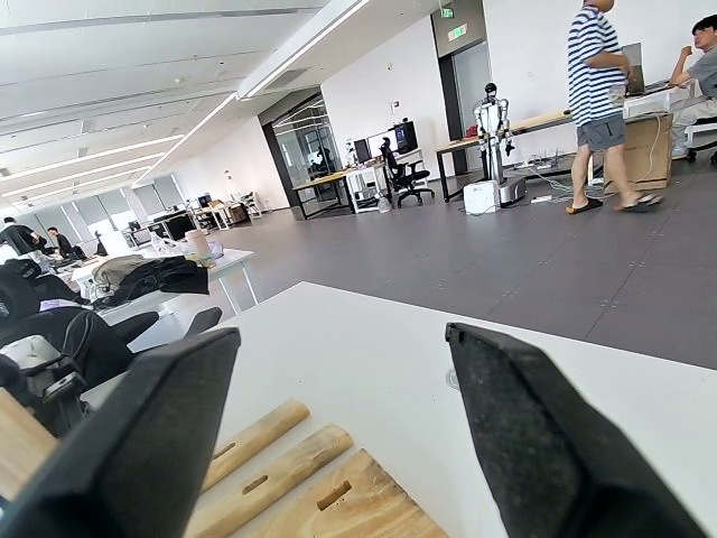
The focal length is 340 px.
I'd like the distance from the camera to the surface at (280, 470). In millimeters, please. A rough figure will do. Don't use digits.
three hundred twenty-six millimetres
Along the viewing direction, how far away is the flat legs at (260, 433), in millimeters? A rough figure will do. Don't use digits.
four hundred ten millimetres
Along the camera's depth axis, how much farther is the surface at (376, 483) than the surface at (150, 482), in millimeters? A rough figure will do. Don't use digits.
two hundred four millimetres
